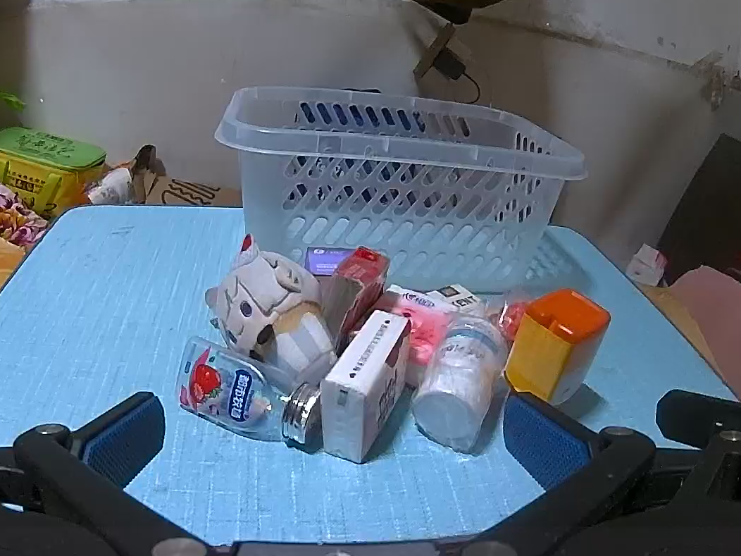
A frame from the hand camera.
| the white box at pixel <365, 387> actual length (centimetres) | 8 |
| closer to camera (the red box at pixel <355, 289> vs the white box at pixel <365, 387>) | white box |
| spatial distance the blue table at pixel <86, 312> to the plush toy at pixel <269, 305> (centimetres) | 16 |
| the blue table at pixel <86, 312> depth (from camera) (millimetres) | 351 |
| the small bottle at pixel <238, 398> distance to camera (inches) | 10 |
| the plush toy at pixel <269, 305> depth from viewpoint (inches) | 11 |
